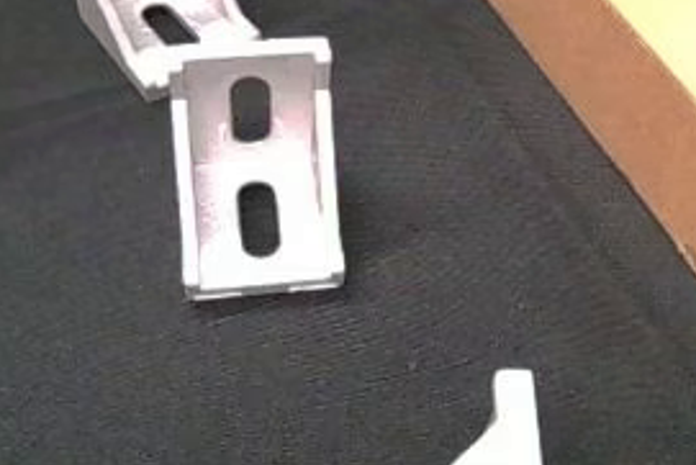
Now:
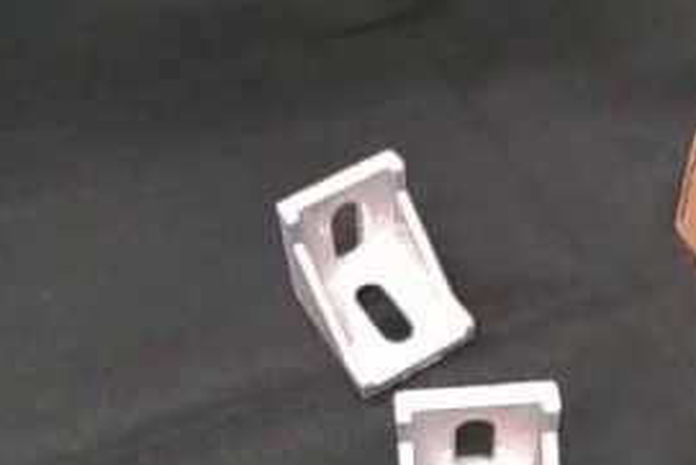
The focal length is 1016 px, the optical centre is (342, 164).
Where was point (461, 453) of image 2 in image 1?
[238, 124]
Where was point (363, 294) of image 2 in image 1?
[150, 14]
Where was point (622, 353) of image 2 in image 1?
[406, 67]
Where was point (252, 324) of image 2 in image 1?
[35, 45]
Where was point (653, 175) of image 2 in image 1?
out of view
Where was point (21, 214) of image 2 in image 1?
out of view
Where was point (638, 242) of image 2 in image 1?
out of view
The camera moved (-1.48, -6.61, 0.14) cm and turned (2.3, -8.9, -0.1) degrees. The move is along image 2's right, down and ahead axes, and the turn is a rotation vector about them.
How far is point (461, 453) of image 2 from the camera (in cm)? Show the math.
Match in image 1: (238, 124)
Lens distortion: small
With the camera's turn undone = (238, 124) rotated by (-2.3, 8.9, 0.1) degrees = (396, 165)
Shift in y = 165 - 453 = -288 px
Pixels from centre = 165 - 164 = 1 px
Depth = (focal length * move down - pixels from centre * move ahead) / shift = (1016 * (-6.61) - 1 * 0.14) / (-288) = (-6715.76 - 0.14) / (-288) = -6715.9 / (-288) = 23.3 cm
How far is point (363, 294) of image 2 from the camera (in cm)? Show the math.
Match in image 1: (150, 14)
Lens distortion: small
With the camera's turn undone = (150, 14) rotated by (-2.3, 8.9, 0.1) degrees = (311, 58)
Shift in y = 58 - 294 = -236 px
Pixels from centre = 58 - 164 = -106 px
Depth = (focal length * move down - pixels from centre * move ahead) / shift = (1016 * (-6.61) - (-106) * 0.14) / (-236) = (-6715.76 - (-14.84)) / (-236) = -6700.92 / (-236) = 28.4 cm
